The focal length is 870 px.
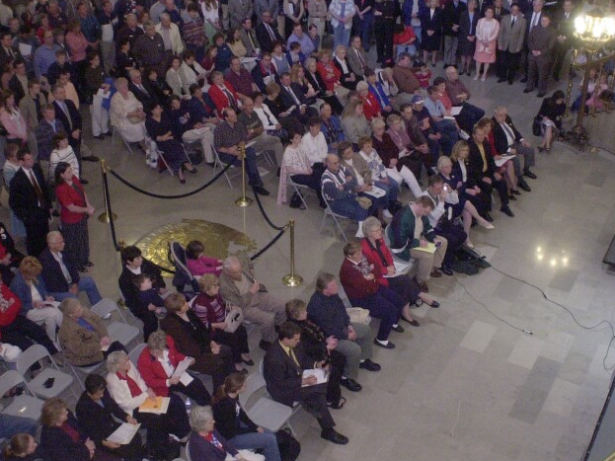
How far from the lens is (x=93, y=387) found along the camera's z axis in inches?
268

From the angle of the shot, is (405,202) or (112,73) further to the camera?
(112,73)

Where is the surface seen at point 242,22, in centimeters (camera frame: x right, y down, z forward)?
(-117, -374, 1557)

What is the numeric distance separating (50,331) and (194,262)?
1521 mm

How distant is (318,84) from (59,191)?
4.95m

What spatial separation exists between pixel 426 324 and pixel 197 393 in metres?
2.73

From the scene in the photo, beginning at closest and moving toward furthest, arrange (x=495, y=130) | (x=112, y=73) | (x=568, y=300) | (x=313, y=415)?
(x=313, y=415), (x=568, y=300), (x=495, y=130), (x=112, y=73)

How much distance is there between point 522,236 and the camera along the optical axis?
35.1 ft

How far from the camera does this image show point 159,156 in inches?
458

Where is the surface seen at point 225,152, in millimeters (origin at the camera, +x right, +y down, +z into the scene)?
(-1056, -1006, 11224)

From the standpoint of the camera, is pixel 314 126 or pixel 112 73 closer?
pixel 314 126

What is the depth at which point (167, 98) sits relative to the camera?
11.9m

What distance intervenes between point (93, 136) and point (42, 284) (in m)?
4.54

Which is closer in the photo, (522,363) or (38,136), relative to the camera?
(522,363)

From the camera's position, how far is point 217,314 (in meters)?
8.10

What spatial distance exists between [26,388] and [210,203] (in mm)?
4151

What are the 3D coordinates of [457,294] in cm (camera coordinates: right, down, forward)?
(166, 71, 962)

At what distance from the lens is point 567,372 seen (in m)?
8.52

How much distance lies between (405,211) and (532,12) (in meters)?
7.00

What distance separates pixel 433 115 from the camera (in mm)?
12313

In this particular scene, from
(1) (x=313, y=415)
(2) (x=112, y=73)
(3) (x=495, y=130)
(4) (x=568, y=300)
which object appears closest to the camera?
(1) (x=313, y=415)

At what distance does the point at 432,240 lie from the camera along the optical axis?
965 cm

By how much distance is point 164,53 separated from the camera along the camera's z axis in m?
13.6
